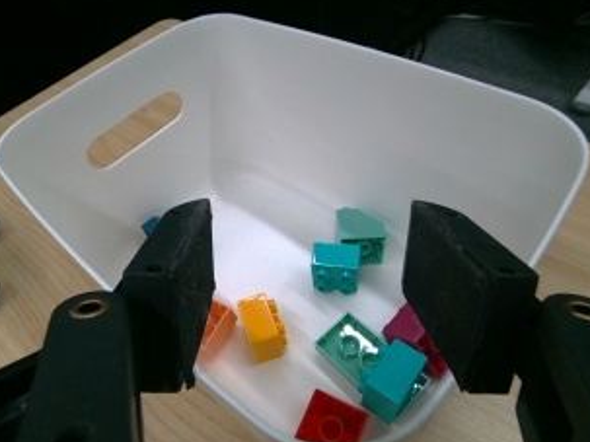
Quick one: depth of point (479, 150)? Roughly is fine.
Maybe 22 cm.
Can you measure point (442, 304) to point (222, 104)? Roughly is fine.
Roughly 28 cm.
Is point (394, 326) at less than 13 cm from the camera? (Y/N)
N
